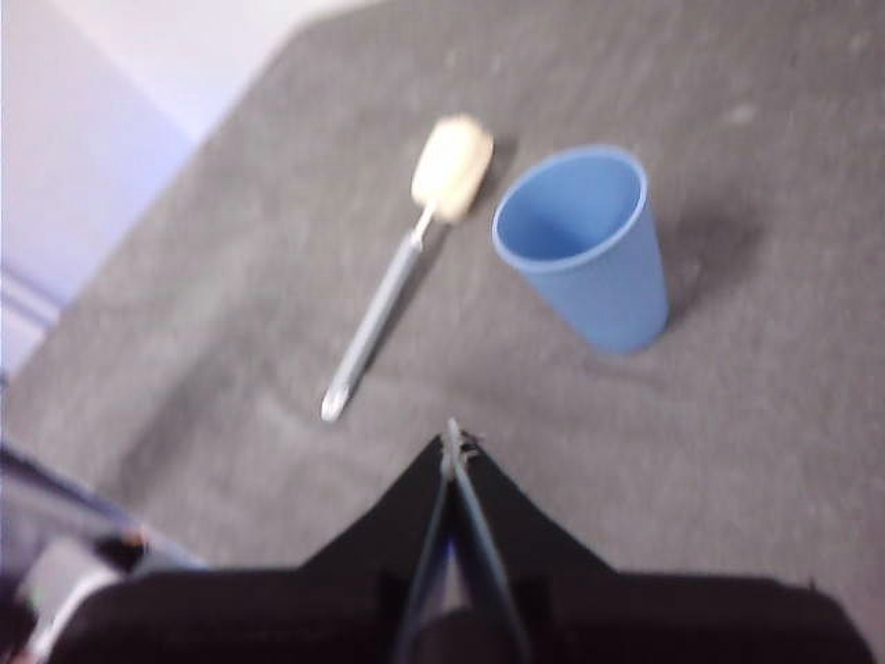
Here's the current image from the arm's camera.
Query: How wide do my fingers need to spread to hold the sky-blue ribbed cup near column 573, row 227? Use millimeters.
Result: Approximately 75 mm.
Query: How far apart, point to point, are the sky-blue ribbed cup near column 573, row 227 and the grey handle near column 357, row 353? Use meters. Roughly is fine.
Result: Approximately 0.20 m.
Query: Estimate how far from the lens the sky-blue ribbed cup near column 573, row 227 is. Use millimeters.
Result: Approximately 383 mm.
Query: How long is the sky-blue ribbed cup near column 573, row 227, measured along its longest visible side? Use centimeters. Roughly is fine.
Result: Approximately 11 cm.
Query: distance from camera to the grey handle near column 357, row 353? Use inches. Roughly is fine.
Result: Approximately 19 in.
